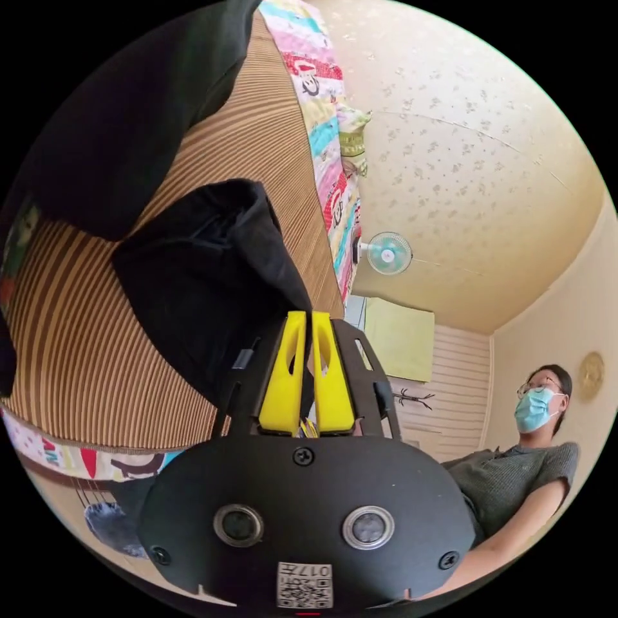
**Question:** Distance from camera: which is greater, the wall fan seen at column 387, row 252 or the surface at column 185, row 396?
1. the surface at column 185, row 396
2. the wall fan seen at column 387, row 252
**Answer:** 2

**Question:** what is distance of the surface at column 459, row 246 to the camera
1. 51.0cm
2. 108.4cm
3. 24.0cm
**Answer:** 2

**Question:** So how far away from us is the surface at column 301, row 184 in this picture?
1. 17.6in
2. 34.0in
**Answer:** 1

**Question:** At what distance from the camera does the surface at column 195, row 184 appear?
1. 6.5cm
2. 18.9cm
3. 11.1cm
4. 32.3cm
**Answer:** 2

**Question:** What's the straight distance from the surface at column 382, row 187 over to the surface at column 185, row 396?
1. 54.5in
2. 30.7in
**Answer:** 1

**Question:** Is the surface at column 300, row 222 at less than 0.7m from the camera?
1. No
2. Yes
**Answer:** 2

